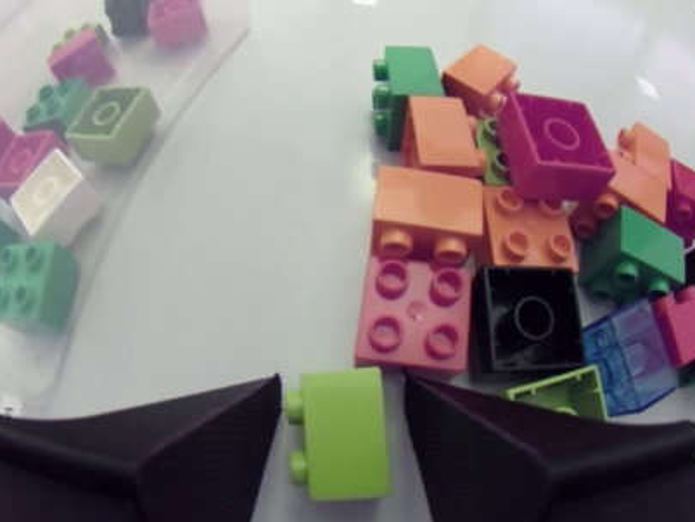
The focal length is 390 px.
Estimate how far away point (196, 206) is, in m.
0.15
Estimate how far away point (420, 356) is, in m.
0.10
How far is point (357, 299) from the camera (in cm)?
13.1
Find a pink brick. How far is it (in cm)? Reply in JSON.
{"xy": [414, 311], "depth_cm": 10.8}
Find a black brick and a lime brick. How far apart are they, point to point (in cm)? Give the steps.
Black brick: at (528, 320), depth ≈ 10.9 cm
Lime brick: at (344, 438), depth ≈ 8.5 cm
Difference across the image ≈ 6.1 cm
Depth difference = 10.9 − 8.5 = 2.4 cm
Total distance = √(difference across the image² + depth difference²) = √(6.1² + 2.4²) = 6.6 cm
